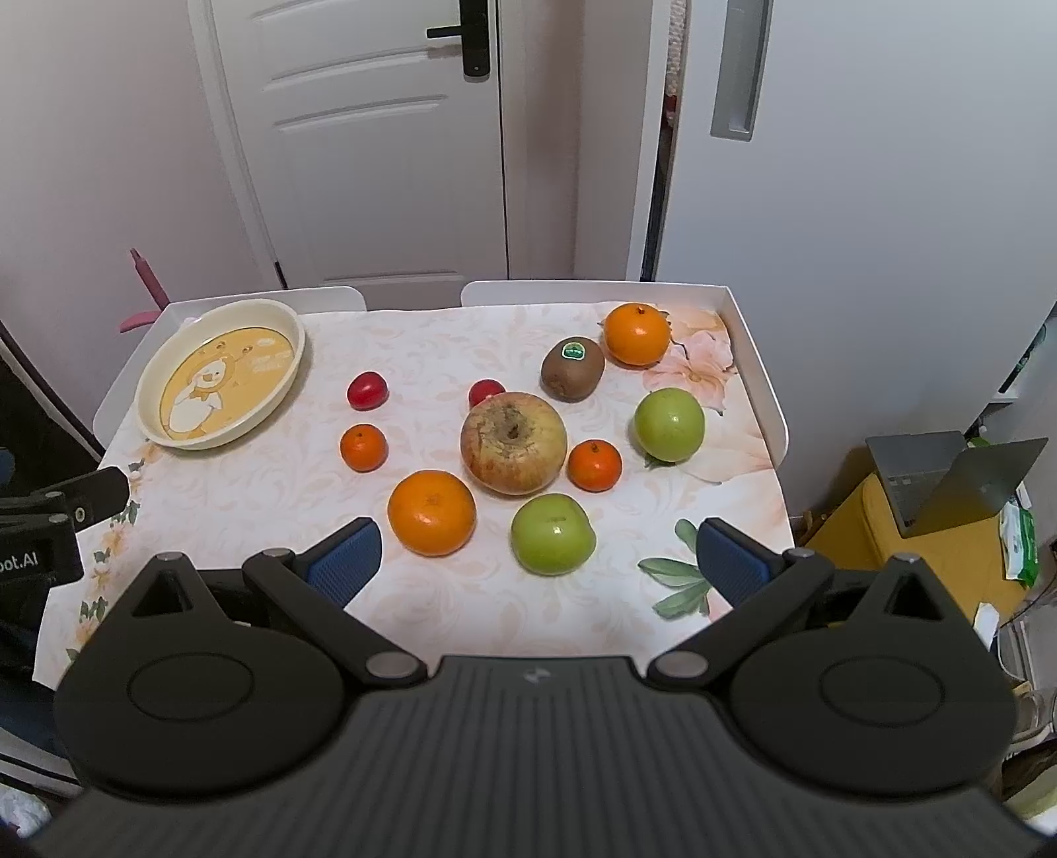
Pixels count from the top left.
1. Taking the small red fruit at (368, 389) as the fixed target, in which direction, right or left, must the kiwi travel within the frame? Return JSON.
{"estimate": "left"}
2. Is the measured width of the green apple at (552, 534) above 9 centimetres? Return JSON.
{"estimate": false}
3. Seen from the camera, does the green apple appear closer or farther than the fruit bowl at (222, 373)? Return JSON.
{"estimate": "closer"}
4. The fruit bowl at (222, 373): which way does the green apple have to move to get there, right or left? Return JSON.
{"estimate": "left"}
5. If the robot picked up the green apple, which way would it have to carry it in the image to reach the fruit bowl at (222, 373), down or up? Return JSON.
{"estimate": "up"}
6. The green apple won't move. To reach it, does the kiwi go up or down in the image? Return JSON.
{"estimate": "down"}
7. As seen in the frame, should the small red fruit at (368, 389) be carried up or down to reach the green apple? Return JSON.
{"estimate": "down"}
